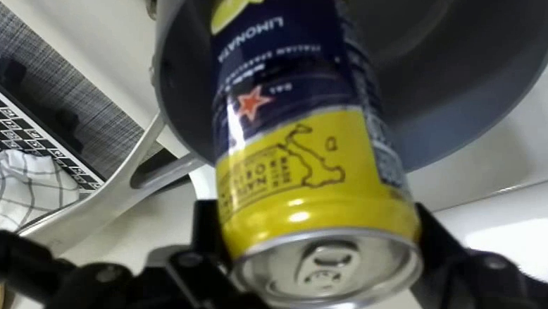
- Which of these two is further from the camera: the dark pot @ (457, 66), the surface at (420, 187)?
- The surface at (420, 187) is further away.
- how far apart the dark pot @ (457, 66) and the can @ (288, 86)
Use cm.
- It's about 15.5 centimetres.
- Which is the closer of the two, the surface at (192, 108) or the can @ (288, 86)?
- It's the can @ (288, 86).
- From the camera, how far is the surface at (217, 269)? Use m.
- The camera is 0.120 metres from the surface at (217, 269).
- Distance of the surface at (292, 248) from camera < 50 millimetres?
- nope
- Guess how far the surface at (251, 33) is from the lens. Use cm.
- It's about 17.2 centimetres away.
